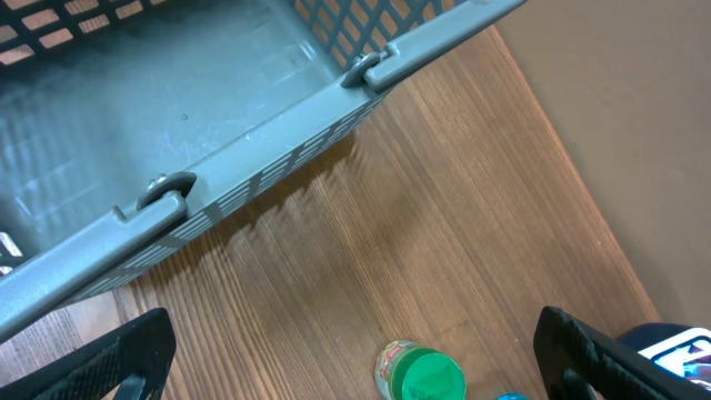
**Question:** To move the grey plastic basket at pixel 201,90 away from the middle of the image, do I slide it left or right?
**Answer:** left

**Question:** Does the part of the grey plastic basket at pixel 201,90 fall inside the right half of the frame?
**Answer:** no

